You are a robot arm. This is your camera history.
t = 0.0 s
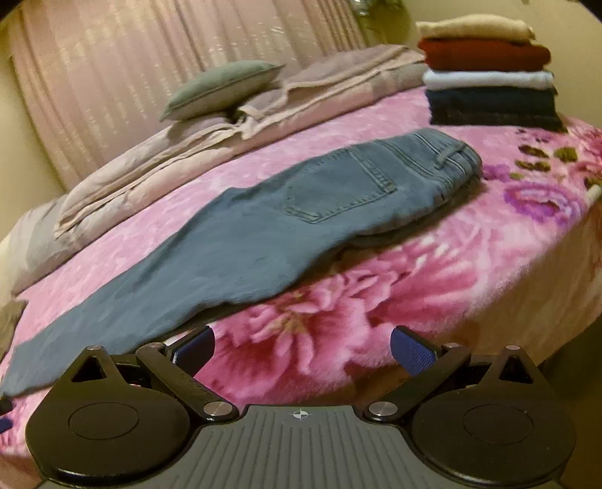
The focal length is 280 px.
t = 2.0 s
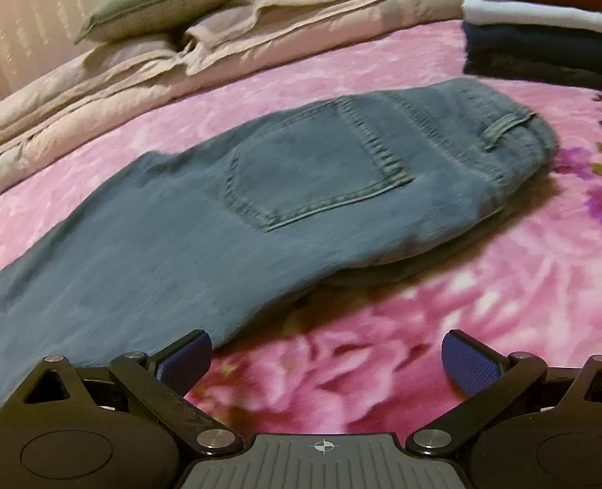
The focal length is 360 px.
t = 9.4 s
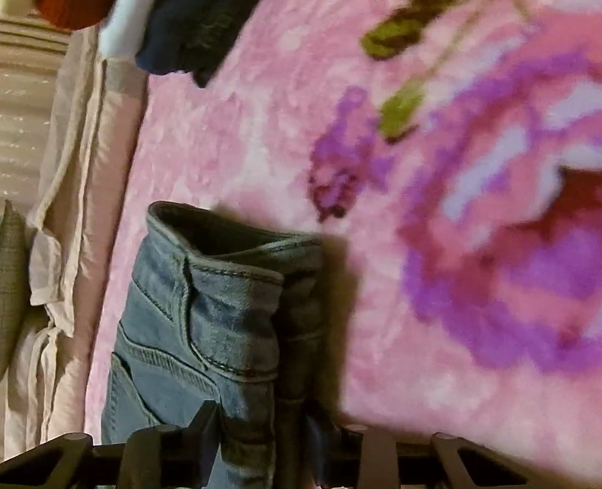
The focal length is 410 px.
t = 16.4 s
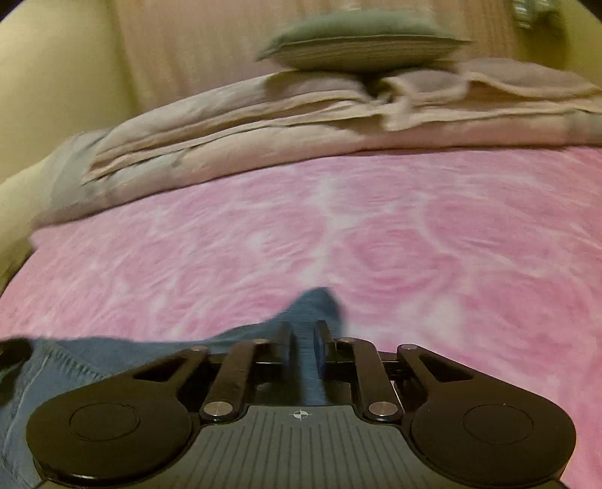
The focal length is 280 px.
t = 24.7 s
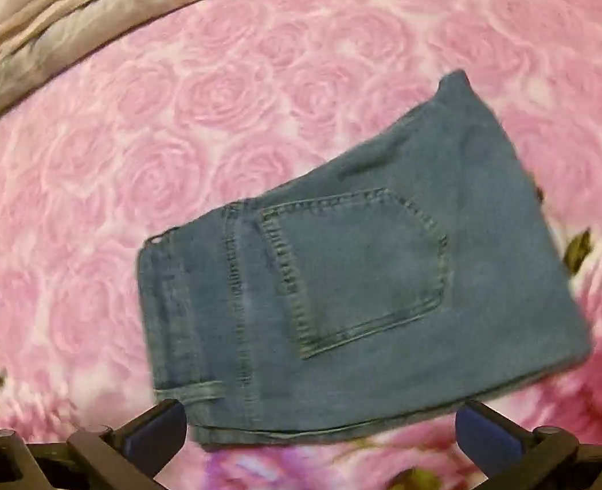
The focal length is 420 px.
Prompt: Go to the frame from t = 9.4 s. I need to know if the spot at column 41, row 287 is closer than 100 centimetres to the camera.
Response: yes

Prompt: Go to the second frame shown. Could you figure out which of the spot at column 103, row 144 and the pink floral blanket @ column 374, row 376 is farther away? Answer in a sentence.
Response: Of the pair the spot at column 103, row 144 and the pink floral blanket @ column 374, row 376, the one farther out is the spot at column 103, row 144.

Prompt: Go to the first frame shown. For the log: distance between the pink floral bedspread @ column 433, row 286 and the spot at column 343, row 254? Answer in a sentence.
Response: The 3D distance between the pink floral bedspread @ column 433, row 286 and the spot at column 343, row 254 comes to 9.6 centimetres.

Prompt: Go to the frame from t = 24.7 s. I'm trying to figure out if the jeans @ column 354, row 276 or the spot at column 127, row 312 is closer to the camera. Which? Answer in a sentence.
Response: Out of the jeans @ column 354, row 276 and the spot at column 127, row 312, closest to the camera is the jeans @ column 354, row 276.

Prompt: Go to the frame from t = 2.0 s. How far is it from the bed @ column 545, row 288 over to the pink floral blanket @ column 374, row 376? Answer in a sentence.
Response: The vector from the bed @ column 545, row 288 to the pink floral blanket @ column 374, row 376 has a length of 10.3 centimetres.

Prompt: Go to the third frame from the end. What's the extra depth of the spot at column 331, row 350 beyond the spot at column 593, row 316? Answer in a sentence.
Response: Measured from the camera, the spot at column 331, row 350 sits behind the spot at column 593, row 316 by 7.2 centimetres.

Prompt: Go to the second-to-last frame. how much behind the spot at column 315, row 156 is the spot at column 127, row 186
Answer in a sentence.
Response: With the spot at column 315, row 156 set to zero depth, the spot at column 127, row 186 sits at 7.2 centimetres.

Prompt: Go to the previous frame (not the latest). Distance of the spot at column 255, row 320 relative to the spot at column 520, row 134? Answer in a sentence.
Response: The spot at column 520, row 134 and the spot at column 255, row 320 sit about 57.8 centimetres from each other.

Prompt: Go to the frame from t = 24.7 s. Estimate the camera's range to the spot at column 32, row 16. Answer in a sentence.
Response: Measured from the camera, the spot at column 32, row 16 is 53.2 centimetres away.

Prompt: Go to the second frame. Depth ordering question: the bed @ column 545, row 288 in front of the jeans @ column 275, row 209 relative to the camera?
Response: yes

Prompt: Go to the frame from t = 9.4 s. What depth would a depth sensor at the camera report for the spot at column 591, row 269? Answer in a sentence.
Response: Measured from the camera, the spot at column 591, row 269 is 7.9 centimetres away.

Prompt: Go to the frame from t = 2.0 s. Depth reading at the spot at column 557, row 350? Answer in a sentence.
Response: The range from the camera to the spot at column 557, row 350 is 13.6 centimetres.

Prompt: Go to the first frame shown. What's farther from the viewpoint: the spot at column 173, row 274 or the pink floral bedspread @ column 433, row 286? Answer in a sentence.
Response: Seen from the camera, of the spot at column 173, row 274 and the pink floral bedspread @ column 433, row 286 the further one is the spot at column 173, row 274.

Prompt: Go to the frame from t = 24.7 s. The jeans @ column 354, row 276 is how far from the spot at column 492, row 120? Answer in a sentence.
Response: distance from the spot at column 492, row 120 to the jeans @ column 354, row 276 is roughly 19.3 centimetres

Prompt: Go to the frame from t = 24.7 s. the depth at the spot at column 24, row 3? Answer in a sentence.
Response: From where the picture was taken, the spot at column 24, row 3 is about 51.3 centimetres away.

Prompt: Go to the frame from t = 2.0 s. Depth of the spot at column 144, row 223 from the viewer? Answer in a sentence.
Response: Along the camera's viewing axis, the spot at column 144, row 223 is 28.8 centimetres out.

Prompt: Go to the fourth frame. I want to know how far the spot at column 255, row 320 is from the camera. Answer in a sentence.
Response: Relative to the camera, the spot at column 255, row 320 sits at a depth of 21.6 centimetres.

